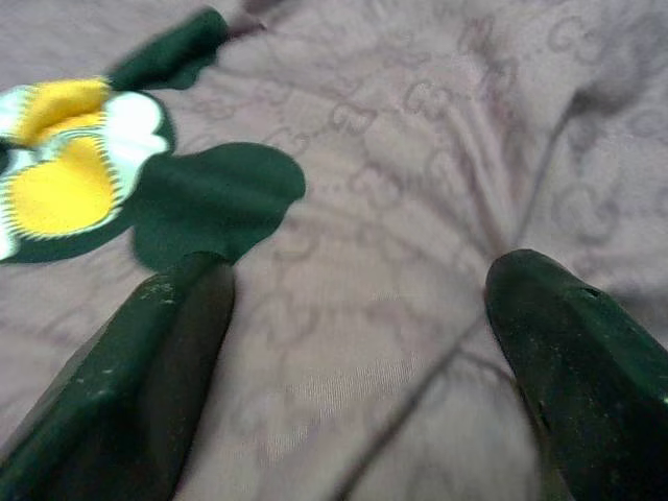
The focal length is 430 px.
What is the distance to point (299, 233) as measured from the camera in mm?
113

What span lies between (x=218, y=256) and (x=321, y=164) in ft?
0.157

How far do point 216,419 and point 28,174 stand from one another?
103mm

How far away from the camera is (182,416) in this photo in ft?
0.228

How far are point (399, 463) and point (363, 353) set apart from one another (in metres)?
0.022

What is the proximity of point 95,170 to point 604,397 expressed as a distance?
13.9 cm

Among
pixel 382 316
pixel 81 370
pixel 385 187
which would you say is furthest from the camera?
pixel 385 187

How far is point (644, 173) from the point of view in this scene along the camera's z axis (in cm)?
11.1

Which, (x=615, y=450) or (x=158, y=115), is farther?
(x=158, y=115)

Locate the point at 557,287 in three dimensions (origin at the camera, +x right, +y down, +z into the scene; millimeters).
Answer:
(40, 7, 75)

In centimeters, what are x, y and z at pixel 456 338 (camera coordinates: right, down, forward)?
(2.6, 2.0, 9.3)

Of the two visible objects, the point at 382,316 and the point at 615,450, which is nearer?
the point at 615,450

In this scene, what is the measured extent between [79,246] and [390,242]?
0.085m

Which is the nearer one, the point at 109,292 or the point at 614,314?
the point at 614,314

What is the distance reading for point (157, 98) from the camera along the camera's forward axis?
15.1 centimetres

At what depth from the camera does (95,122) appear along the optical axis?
5.55 inches

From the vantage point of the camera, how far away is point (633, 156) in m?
0.114

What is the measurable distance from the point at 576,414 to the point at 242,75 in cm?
15.2

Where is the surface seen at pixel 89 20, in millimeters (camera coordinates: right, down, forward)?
(-105, -97, 178)

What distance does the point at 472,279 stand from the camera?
10.1cm

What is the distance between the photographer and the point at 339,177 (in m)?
0.123

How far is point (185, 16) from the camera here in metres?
0.174

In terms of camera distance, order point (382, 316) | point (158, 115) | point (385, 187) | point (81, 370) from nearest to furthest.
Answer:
point (81, 370), point (382, 316), point (385, 187), point (158, 115)
